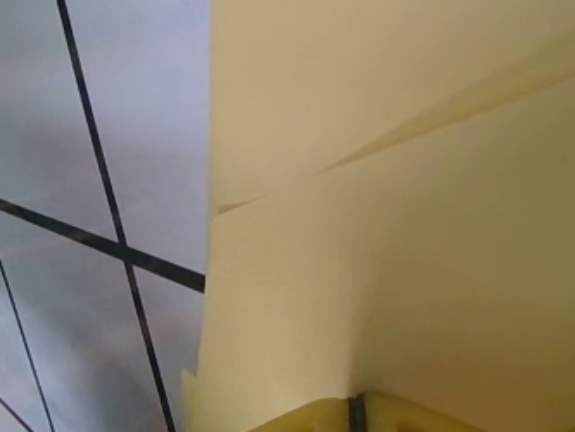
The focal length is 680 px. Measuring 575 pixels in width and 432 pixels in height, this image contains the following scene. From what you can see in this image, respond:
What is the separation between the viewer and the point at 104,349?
0.573ft

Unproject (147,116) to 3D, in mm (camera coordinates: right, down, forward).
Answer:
(-23, -17, 116)

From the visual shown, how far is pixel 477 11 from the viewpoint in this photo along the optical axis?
0.060 m

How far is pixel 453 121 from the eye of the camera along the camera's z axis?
0.067 m

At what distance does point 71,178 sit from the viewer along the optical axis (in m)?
0.153

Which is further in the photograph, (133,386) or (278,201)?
(133,386)

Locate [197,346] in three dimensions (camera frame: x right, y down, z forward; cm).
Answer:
(-1.7, 2.4, 13.1)

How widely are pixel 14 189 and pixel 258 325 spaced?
108mm

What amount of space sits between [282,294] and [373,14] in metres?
0.045

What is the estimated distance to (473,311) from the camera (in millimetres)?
73

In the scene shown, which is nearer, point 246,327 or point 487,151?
point 487,151

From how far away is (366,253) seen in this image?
0.271 feet

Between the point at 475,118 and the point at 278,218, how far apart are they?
0.037 meters

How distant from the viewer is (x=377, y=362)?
8.8 cm

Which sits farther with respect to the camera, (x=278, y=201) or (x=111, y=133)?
(x=111, y=133)

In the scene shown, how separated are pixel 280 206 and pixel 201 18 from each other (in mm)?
28

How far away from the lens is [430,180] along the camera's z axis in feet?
0.233

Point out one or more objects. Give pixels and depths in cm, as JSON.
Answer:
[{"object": "paper", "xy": [555, 125], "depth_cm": 5.8}]
